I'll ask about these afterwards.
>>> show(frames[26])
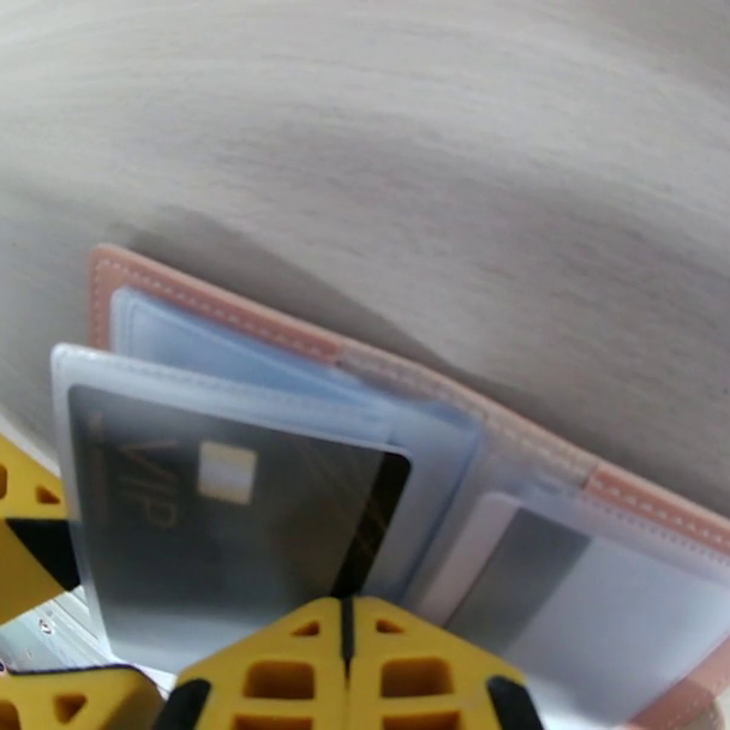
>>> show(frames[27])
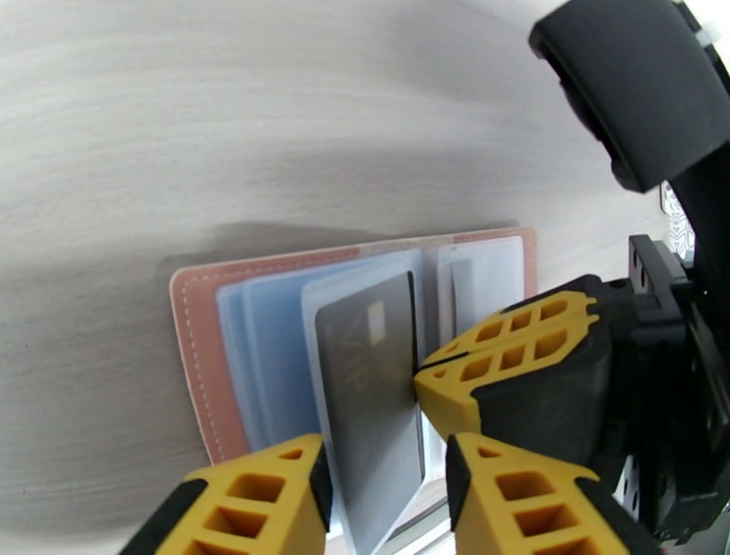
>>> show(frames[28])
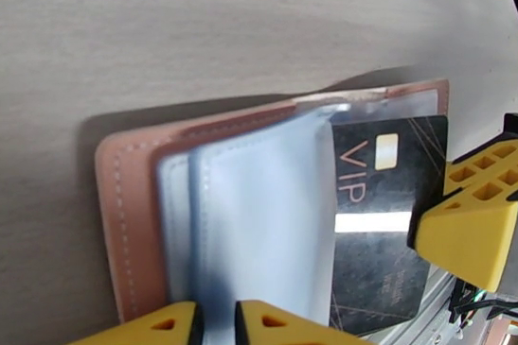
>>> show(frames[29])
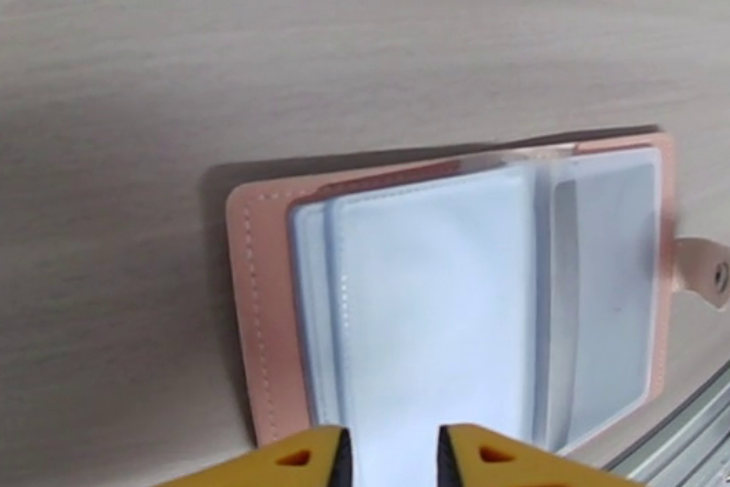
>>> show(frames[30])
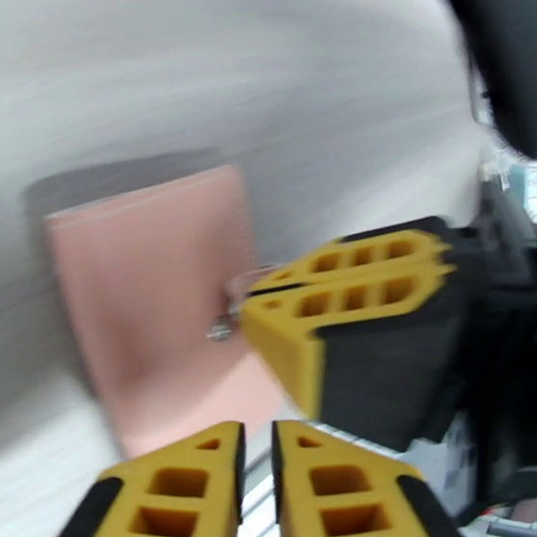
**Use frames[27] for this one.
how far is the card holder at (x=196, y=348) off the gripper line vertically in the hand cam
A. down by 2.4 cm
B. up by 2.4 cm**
B

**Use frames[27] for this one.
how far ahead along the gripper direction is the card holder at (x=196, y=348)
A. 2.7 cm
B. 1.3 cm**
B

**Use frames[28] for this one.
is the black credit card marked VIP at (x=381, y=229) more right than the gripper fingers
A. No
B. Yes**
B

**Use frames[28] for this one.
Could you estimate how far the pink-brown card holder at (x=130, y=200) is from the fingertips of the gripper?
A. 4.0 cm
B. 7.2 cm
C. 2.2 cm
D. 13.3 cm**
A

